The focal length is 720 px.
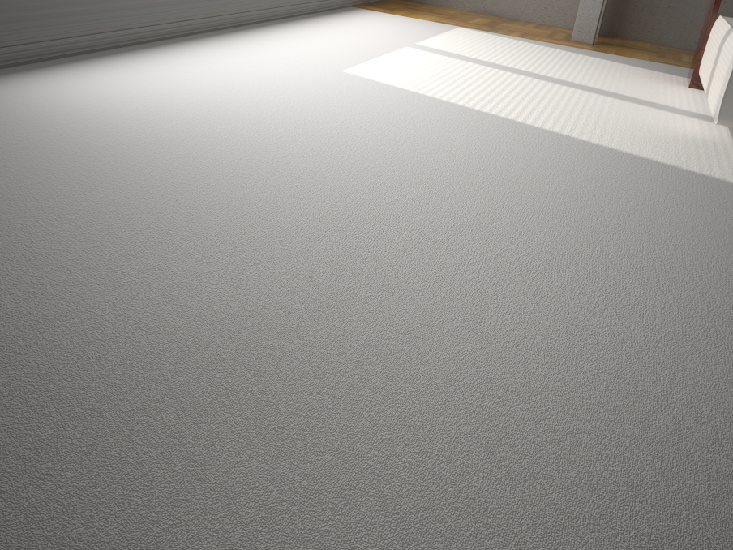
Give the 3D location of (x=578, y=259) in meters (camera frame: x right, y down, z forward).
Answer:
(0.63, -0.04, 2.11)

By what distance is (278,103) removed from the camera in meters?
3.26

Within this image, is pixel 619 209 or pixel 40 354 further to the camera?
pixel 619 209

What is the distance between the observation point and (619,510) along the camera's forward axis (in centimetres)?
122

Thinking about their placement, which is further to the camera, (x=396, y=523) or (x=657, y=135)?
(x=657, y=135)

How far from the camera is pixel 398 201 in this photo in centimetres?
235

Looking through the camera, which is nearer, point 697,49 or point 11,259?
point 11,259

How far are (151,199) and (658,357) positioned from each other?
4.77 feet

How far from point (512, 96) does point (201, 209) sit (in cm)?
245

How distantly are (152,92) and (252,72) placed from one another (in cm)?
73

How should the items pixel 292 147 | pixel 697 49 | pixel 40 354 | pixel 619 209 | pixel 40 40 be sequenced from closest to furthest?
pixel 40 354 → pixel 619 209 → pixel 292 147 → pixel 40 40 → pixel 697 49

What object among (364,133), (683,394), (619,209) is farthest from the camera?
(364,133)

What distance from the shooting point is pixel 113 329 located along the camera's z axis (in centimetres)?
151

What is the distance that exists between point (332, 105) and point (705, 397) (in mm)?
2262

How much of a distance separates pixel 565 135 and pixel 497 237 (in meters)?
1.42

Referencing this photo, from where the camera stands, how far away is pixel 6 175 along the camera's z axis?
215cm

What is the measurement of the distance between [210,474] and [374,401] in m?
0.35

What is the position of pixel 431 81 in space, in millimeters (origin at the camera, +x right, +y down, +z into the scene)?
(380, -1127, 4108)

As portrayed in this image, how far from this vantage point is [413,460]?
4.17 feet

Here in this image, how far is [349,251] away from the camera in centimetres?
198

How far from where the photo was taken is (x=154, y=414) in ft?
4.25

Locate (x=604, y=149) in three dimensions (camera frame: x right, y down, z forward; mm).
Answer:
(1095, -576, 3245)

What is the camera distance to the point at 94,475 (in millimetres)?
1156
